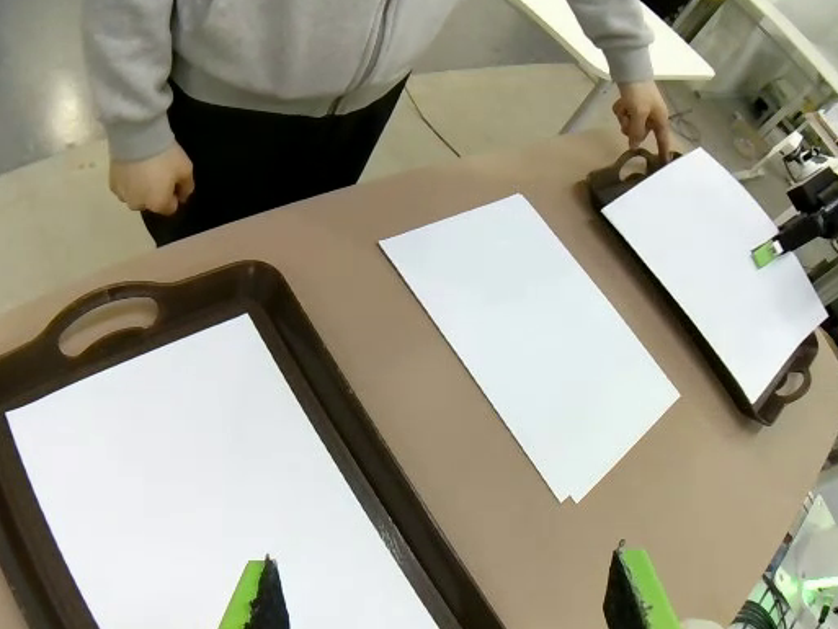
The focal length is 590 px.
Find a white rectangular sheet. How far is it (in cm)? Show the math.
Location: (579, 389)
Endpoints: (455, 215), (623, 453)
Size in the image = sqrt((623 - 455)**2 + (453 - 215)**2) = 291 px
Real size ~ 30.0 cm
Distance = focal length * real size / size in the image = 590 * 30.0 / 291 = 60.8 cm
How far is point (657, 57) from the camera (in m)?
1.104
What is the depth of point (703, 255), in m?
0.675
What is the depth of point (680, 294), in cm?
65.9
